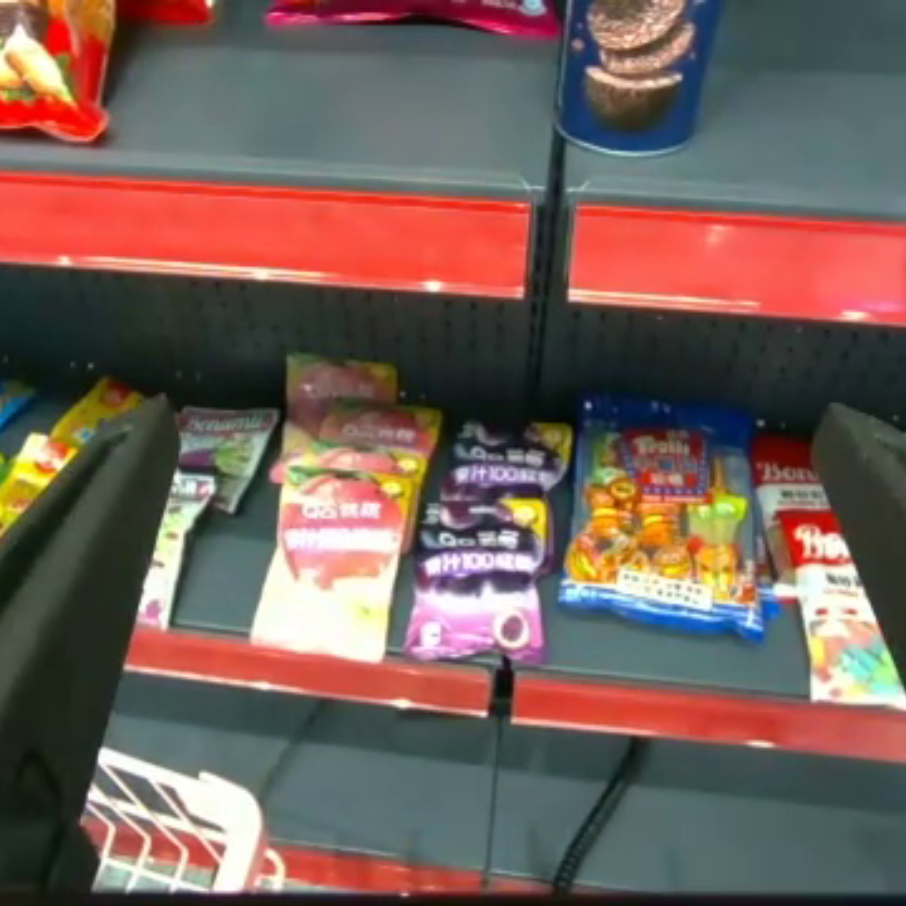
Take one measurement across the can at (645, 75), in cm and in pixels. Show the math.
Actual span: about 6.1 cm
Opposite edges: (562, 70), (703, 80)
Span in pixels = sqrt((703 - 562)^2 + (80 - 70)^2) = 141 px
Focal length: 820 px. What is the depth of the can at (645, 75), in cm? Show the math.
Depth = focal length * actual span / span in pixels = 820 * 6.1 / 141 = 35.5 cm
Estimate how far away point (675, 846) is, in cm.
91.8
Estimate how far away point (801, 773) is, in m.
0.967
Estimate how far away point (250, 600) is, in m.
0.683
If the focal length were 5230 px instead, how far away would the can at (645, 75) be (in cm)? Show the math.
Depth = focal length * actual span / span in pixels = 5230 * 6.1 / 141 = 226.3 cm
